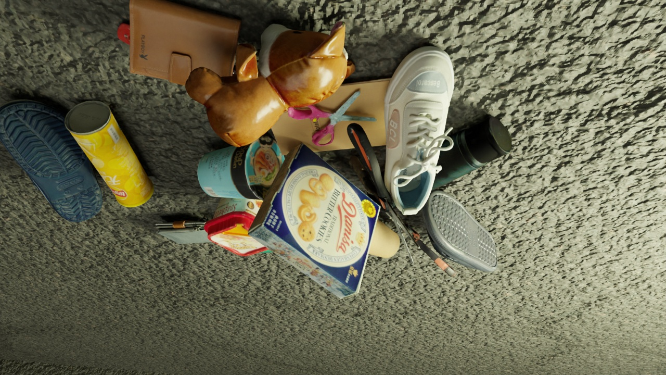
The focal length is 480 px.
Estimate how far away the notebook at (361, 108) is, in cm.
72.3
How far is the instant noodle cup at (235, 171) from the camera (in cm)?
80.2
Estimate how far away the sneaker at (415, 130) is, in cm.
65.2
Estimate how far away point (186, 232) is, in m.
1.046
